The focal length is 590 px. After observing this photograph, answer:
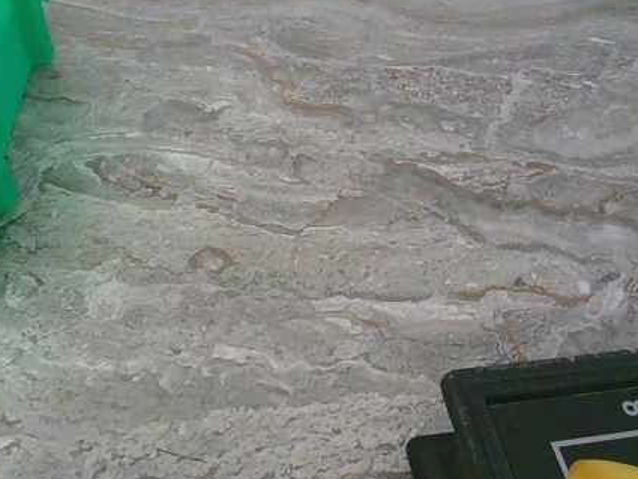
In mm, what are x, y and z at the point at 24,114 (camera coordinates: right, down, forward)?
(-123, -52, 237)

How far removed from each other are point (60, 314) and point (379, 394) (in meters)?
0.101

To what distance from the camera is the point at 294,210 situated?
8.38 inches

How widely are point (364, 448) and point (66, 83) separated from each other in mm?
200

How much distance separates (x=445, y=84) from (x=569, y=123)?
0.054 metres

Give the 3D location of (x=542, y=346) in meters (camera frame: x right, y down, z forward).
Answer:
(0.068, 0.033, 0.184)

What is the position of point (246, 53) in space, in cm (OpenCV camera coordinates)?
(-3.4, -8.6, 27.5)

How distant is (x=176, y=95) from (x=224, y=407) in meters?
0.145

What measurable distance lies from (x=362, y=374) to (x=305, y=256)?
4.7cm

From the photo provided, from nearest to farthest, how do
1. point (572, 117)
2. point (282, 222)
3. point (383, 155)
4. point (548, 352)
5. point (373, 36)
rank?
point (548, 352), point (282, 222), point (383, 155), point (572, 117), point (373, 36)

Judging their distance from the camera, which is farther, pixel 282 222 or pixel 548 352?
pixel 282 222

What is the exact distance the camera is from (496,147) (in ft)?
0.795

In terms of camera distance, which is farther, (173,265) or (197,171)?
(197,171)

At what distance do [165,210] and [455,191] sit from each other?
0.107 m

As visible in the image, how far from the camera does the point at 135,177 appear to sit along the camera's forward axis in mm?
218

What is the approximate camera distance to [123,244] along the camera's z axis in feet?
0.647

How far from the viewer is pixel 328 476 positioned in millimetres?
152

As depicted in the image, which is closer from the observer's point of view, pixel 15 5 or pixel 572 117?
pixel 15 5

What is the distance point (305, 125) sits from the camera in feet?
0.800

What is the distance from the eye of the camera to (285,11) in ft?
0.984

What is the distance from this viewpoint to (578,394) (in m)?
0.128

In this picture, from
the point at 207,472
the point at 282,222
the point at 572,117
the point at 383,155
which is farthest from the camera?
the point at 572,117

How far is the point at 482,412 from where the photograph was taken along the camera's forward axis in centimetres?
12.4
